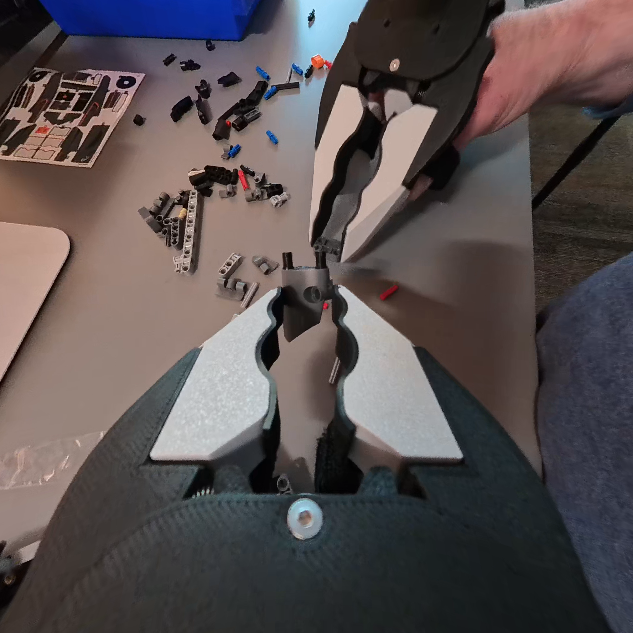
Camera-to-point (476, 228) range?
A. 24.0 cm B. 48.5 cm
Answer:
A
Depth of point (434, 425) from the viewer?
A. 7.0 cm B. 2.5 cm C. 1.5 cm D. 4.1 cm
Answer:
A
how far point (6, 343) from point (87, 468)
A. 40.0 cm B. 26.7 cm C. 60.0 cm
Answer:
B
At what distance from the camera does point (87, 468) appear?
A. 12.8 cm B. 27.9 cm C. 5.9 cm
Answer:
C
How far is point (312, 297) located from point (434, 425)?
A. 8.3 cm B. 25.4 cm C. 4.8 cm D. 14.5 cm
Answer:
A
